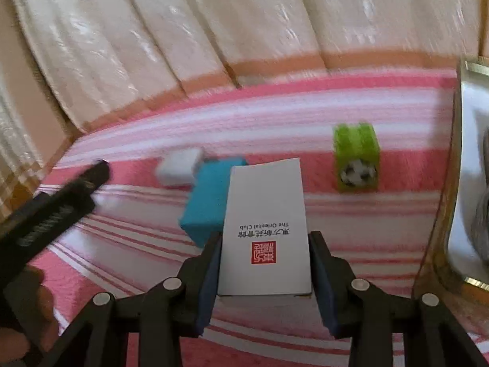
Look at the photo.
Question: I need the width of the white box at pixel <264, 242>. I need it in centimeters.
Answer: 4 centimeters

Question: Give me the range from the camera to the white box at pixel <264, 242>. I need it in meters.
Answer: 0.11 meters

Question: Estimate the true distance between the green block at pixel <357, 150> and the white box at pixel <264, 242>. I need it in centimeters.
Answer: 9 centimeters

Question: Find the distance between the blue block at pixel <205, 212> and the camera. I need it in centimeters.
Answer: 16 centimeters

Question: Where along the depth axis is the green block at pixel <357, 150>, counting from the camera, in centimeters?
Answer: 15 centimeters

